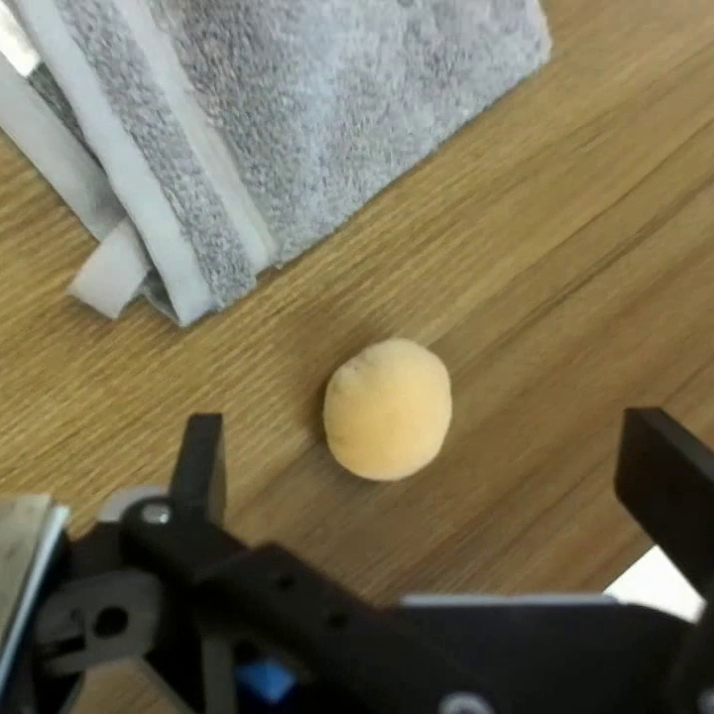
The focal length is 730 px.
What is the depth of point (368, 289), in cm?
27.2
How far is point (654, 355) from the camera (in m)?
0.33
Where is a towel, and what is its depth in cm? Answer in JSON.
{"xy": [260, 107], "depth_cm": 22.0}
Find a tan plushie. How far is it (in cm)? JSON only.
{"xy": [388, 395], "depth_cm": 25.9}
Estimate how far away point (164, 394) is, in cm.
25.5
